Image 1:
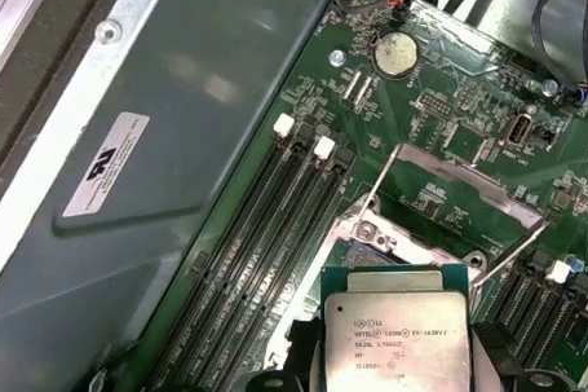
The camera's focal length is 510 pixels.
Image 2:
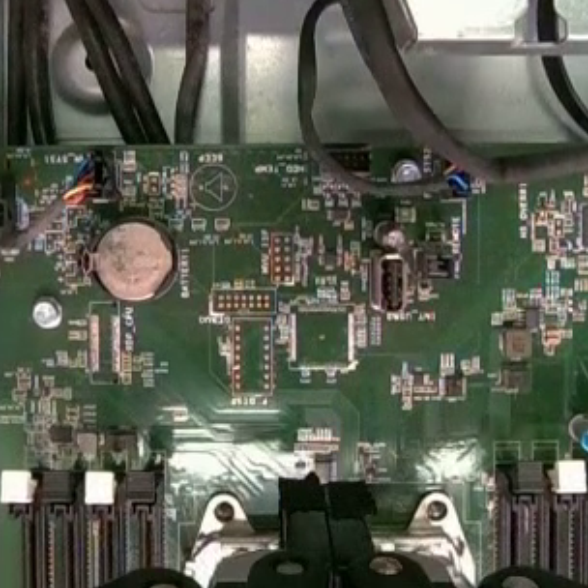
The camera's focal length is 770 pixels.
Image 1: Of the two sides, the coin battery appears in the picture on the right.
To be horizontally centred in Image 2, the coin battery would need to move right.
